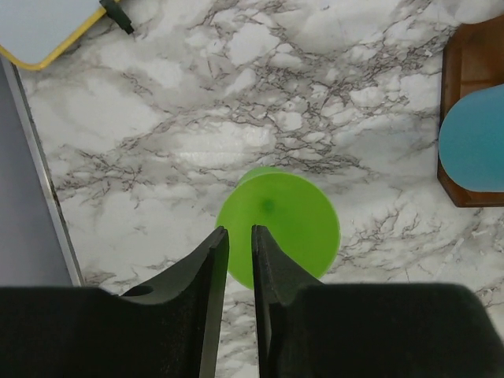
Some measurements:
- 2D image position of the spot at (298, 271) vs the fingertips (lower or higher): lower
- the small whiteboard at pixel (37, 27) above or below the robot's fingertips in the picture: above
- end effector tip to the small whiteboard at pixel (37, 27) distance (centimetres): 31.6
